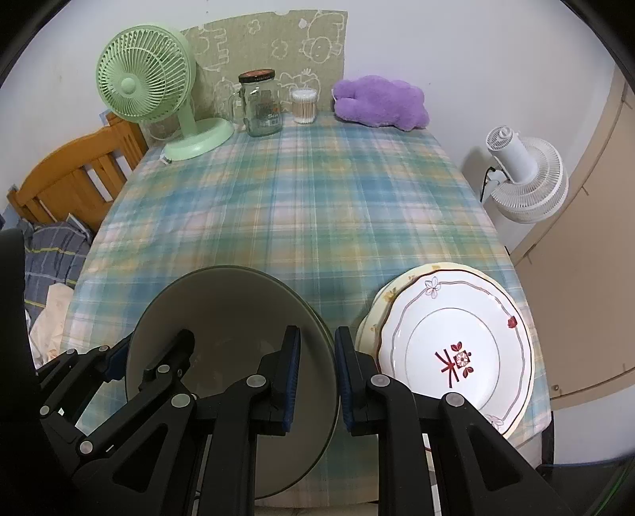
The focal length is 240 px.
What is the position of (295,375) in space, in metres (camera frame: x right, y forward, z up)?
(-0.008, 0.090, -0.041)

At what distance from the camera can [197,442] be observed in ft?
0.203

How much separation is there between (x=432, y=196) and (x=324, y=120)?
31.0 cm

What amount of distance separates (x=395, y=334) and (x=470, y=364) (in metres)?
0.095

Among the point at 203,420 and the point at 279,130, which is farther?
the point at 279,130

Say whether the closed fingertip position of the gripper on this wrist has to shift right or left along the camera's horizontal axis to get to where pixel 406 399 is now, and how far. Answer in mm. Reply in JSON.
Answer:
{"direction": "right", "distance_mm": 29}

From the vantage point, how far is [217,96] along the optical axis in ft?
1.476

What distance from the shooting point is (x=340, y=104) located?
443mm

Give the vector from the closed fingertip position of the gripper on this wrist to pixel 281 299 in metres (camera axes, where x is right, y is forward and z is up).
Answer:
(-0.019, 0.001, 0.021)

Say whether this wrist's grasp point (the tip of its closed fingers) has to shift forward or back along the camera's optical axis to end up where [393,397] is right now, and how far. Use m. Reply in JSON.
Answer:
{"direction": "back", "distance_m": 0.059}

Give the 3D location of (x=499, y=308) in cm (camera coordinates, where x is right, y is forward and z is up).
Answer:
(19.3, 20.2, -3.9)

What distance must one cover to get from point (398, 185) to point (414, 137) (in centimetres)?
20.8

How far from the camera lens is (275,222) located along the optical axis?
12.41 inches

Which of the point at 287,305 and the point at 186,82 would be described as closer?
the point at 287,305

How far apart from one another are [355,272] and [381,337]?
10.5 cm

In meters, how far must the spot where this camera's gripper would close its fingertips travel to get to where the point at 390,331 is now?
0.087

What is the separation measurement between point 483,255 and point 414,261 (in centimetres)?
11.9

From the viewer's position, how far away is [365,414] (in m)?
0.069

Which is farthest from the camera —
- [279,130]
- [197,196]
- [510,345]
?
[279,130]

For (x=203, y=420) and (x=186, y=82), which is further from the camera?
(x=186, y=82)

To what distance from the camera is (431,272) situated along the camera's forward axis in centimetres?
21.8

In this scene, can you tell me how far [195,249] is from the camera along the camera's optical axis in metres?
0.294

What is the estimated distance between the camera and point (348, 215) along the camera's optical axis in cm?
32.3

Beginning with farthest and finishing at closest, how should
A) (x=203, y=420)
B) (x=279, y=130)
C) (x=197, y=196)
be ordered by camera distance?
1. (x=279, y=130)
2. (x=197, y=196)
3. (x=203, y=420)

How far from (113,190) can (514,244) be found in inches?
71.99

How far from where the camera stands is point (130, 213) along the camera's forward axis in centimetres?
33.8

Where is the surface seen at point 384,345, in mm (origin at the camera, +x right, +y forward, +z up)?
(55, 183, -59)
